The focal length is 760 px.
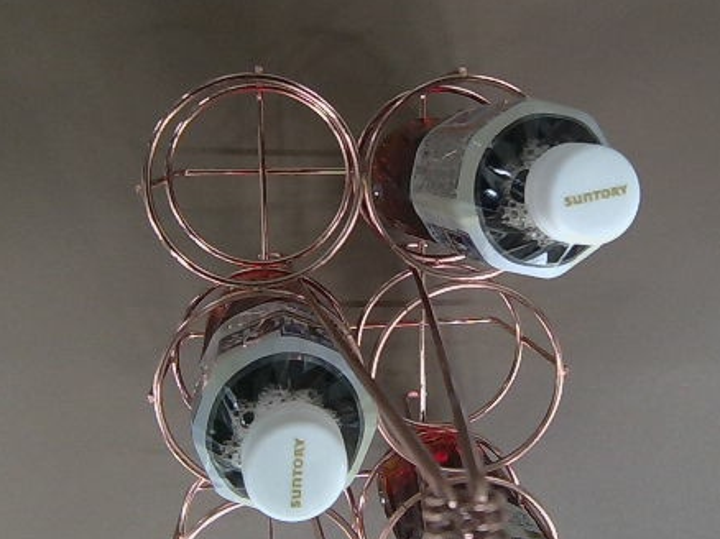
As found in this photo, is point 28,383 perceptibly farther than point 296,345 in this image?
Yes

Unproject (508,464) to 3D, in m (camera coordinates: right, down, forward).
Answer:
(0.089, 0.116, 0.457)

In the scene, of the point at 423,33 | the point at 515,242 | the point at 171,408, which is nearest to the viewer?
the point at 515,242

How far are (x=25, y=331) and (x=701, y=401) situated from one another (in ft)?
1.350

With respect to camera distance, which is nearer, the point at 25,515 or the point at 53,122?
the point at 53,122

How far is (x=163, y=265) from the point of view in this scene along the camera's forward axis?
0.452m

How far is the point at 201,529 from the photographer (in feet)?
1.554

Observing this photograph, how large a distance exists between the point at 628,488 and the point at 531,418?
0.265 ft

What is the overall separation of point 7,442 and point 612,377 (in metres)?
0.363

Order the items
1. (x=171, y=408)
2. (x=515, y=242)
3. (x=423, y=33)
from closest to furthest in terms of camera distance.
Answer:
(x=515, y=242), (x=423, y=33), (x=171, y=408)

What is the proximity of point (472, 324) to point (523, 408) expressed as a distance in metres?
0.063

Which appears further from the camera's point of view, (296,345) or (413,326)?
(413,326)

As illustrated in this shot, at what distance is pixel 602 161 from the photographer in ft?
0.793

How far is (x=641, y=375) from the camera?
1.553 feet

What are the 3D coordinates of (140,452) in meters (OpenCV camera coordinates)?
(-0.129, 0.108, 0.469)

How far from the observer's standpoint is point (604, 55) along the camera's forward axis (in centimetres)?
44.0

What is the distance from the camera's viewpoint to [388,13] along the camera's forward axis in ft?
1.419

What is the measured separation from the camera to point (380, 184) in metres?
0.405

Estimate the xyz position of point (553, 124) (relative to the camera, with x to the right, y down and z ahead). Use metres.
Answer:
(0.070, -0.053, 0.272)

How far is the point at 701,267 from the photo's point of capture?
46.3cm

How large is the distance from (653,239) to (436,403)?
0.550ft

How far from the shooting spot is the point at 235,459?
26.8 cm

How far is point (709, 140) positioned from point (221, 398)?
1.108 ft
